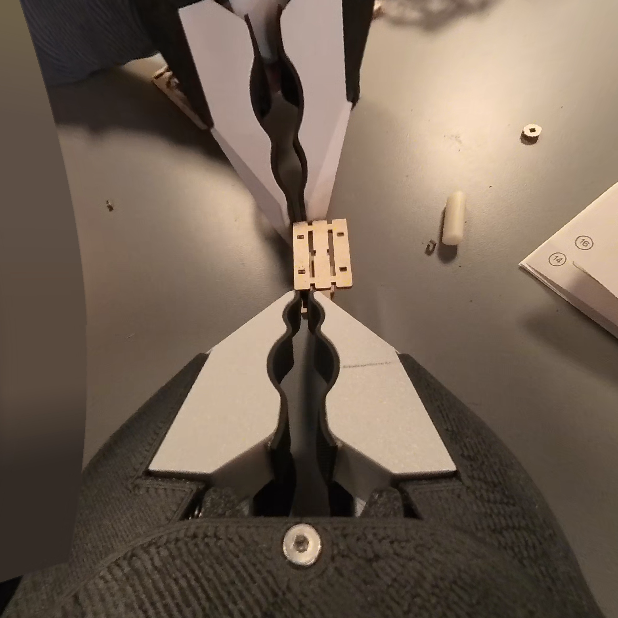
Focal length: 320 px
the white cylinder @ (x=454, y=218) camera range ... 162mm
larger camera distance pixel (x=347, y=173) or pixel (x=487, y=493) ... pixel (x=347, y=173)
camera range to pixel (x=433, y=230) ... 172mm
